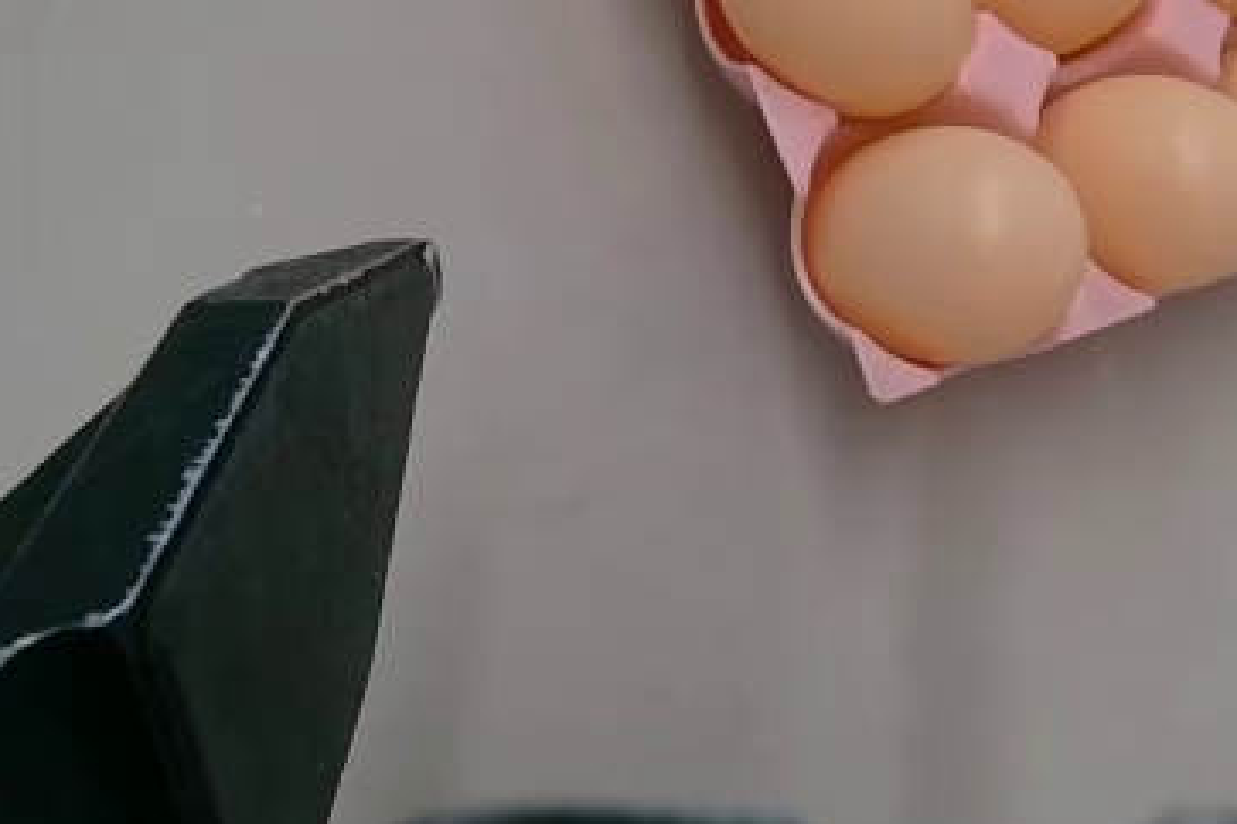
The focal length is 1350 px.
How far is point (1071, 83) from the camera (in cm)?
24.5
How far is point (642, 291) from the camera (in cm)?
22.7
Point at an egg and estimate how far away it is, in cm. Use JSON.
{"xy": [942, 236], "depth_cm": 20.8}
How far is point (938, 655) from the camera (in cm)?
21.8
